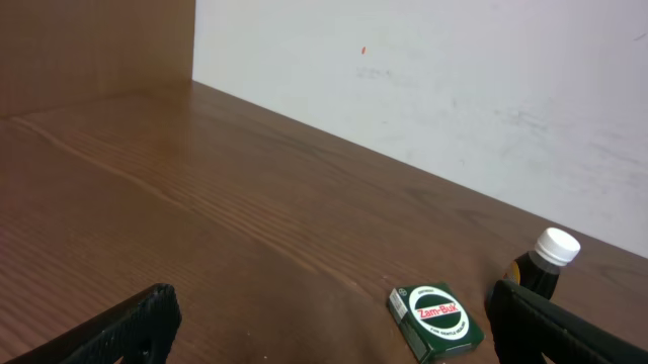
Am I to the right of the green square Zam-Buk box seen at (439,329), meaning I should slide left? -> No
Along the approach vector, what's the offset from the TCP to the white cap in cm? A rough figure will do. -> About 16 cm
side-to-side offset of the white cap from fingertips
I need it in cm. A rough figure will do. -> Right 20 cm
How far does the hand need to go straight ahead to be even with the green square Zam-Buk box in cm? A rough figure will do. -> About 13 cm
Using the camera on my hand, how far up or down is the green square Zam-Buk box from where I point in cm? A rough figure will do. -> Down 16 cm
